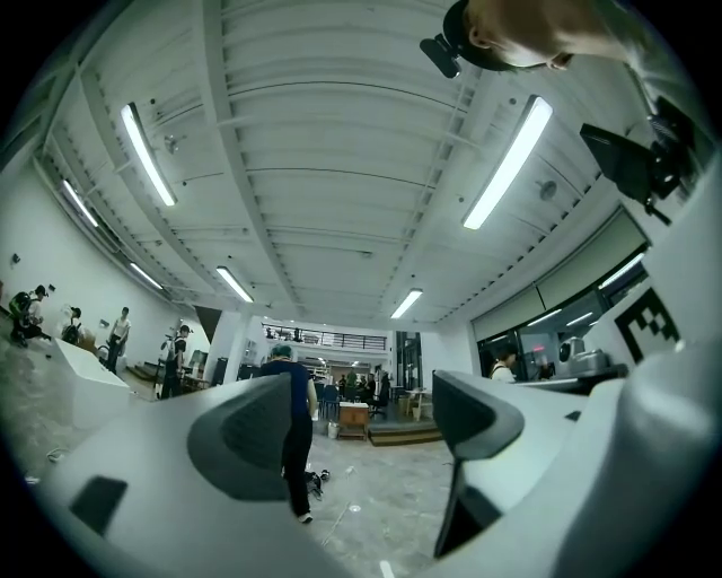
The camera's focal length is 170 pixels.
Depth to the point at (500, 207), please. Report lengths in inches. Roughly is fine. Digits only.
55
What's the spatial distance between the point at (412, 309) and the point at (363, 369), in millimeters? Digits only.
2378
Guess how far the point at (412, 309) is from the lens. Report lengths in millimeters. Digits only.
3761
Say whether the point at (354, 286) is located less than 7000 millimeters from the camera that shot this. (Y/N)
Y
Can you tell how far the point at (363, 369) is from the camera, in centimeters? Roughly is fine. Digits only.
473
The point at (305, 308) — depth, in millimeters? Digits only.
3948
